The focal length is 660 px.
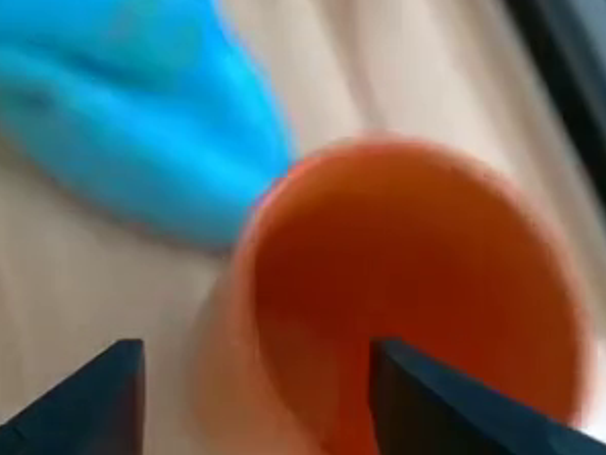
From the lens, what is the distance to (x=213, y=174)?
0.224 meters

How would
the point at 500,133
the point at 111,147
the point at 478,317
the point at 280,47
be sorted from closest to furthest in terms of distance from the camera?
1. the point at 478,317
2. the point at 111,147
3. the point at 280,47
4. the point at 500,133

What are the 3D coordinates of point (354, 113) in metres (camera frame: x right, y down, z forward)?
(0.020, -0.047, 0.283)

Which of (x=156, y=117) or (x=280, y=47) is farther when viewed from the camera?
(x=280, y=47)

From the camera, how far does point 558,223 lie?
0.983ft

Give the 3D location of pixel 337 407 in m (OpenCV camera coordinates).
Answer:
(0.011, 0.061, 0.227)

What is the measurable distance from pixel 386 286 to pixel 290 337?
51mm

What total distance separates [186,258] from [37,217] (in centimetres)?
5.4

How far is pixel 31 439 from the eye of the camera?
66 millimetres

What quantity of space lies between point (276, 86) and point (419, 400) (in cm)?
20.4

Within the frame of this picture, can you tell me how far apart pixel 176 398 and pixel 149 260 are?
0.160ft

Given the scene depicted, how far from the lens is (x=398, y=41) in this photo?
30.7cm

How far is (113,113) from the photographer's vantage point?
207mm

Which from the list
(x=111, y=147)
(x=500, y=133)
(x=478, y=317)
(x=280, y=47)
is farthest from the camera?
(x=500, y=133)

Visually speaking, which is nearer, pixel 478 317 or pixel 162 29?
pixel 478 317

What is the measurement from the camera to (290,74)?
27.9cm

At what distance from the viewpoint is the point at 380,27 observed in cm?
30.6

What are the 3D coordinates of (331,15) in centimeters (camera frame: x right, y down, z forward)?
(1.1, -9.3, 29.8)

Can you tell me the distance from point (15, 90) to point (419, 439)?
169mm

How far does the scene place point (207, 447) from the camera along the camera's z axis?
21.1 centimetres

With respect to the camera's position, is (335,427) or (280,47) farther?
(280,47)

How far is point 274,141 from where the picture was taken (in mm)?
243

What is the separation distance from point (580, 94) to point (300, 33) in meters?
0.129
